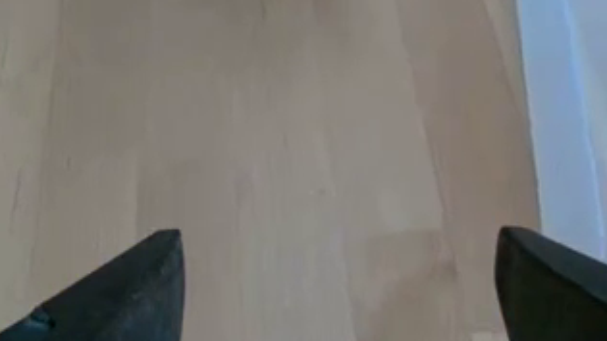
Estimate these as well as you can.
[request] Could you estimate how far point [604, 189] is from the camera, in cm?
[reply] About 29.4cm.
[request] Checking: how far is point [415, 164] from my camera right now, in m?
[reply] About 0.301m.
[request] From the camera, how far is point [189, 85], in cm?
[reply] About 32.1cm.
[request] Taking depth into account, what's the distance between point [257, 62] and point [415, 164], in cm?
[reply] Best guess: 9.8cm.
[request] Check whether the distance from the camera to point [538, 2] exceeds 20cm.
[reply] Yes.
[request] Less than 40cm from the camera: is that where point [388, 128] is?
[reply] Yes.
